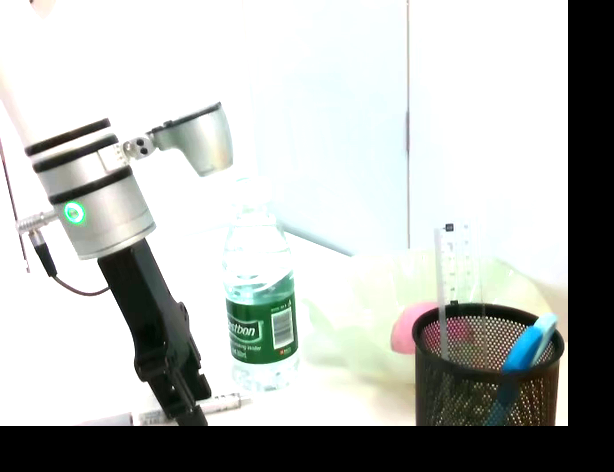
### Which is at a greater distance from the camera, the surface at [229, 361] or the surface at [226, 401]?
the surface at [229, 361]

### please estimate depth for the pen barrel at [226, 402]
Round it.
44 cm

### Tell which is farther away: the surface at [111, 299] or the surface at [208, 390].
the surface at [111, 299]

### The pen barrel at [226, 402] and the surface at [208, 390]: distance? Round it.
2 cm

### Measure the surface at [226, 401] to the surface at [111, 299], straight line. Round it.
29 cm

